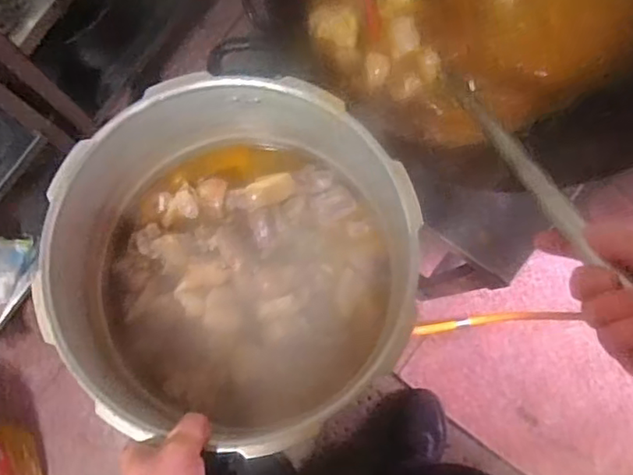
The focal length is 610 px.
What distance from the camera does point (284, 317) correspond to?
62.8cm

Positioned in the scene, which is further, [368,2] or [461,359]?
[461,359]

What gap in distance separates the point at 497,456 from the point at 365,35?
98.8 centimetres

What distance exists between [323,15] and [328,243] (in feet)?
0.799

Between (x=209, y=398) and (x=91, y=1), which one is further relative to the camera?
(x=91, y=1)

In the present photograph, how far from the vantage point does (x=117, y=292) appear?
0.688 meters

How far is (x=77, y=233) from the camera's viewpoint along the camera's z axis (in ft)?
1.928

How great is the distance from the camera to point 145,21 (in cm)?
109.2

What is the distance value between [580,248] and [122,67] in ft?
2.881

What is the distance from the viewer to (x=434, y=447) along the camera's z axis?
1.265 metres

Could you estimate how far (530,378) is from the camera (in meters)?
1.340

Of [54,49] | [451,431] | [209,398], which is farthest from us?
[451,431]

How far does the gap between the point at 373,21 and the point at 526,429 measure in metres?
1.001

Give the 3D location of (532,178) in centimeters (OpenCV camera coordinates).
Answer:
(17.0, -4.7, 49.5)

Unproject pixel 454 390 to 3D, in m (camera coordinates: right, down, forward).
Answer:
(0.299, 0.334, 1.332)

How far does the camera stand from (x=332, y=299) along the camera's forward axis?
2.190 feet

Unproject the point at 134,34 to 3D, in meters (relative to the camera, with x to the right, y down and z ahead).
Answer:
(-0.326, -0.360, 1.081)

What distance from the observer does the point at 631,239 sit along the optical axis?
0.411 m

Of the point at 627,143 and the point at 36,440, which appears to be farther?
the point at 36,440

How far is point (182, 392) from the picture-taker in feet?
2.137

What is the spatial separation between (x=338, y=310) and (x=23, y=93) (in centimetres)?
51.0

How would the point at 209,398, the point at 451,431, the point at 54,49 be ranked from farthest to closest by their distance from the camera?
the point at 451,431
the point at 54,49
the point at 209,398

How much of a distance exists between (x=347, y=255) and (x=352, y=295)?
47 millimetres
